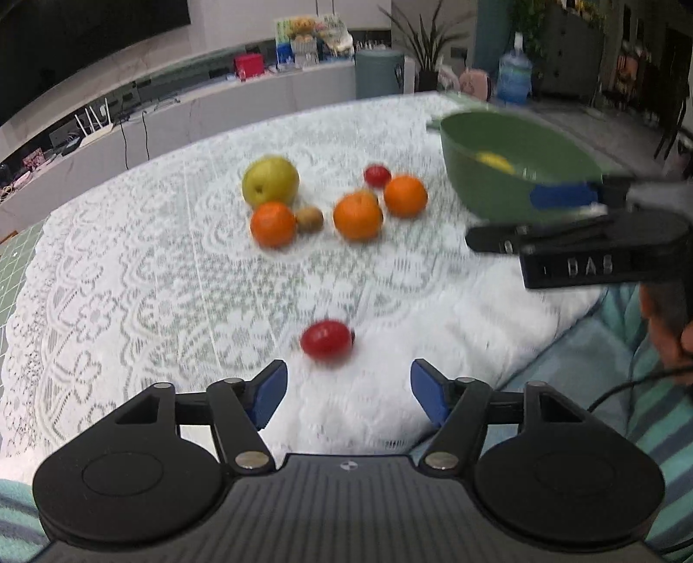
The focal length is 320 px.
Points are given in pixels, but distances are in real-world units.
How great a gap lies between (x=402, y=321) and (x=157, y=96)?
1.834 m

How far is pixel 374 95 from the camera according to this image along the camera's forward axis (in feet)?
4.612

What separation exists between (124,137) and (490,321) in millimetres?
1639

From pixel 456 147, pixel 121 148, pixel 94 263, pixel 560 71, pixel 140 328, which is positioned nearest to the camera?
pixel 140 328

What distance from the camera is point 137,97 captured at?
120.1 cm

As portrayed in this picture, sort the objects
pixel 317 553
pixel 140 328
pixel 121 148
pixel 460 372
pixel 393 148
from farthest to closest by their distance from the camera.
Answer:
pixel 121 148
pixel 393 148
pixel 140 328
pixel 460 372
pixel 317 553

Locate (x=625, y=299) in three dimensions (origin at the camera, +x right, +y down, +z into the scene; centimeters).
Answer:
(27.3, 1.0, 23.3)

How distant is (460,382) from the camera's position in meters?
0.107

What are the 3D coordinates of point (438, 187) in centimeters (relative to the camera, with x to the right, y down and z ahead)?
(10.7, -12.2, 36.4)

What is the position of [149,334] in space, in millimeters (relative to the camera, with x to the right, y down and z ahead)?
(-173, 39, 241)

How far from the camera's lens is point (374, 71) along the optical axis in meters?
1.299

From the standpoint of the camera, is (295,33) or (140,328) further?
(295,33)

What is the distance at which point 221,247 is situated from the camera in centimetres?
31.0

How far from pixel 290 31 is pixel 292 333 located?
179.7cm

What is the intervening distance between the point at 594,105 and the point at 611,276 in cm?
387.7

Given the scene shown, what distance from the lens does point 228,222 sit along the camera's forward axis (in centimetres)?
33.6

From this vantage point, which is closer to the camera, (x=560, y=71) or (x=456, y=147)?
(x=456, y=147)

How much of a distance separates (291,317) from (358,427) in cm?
10.1

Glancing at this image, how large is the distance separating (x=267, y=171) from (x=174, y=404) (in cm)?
27.0

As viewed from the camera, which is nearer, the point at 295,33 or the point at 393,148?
the point at 393,148

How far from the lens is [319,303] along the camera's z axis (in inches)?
10.13

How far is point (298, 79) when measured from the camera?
4.433ft

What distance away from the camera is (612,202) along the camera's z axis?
5.88 inches
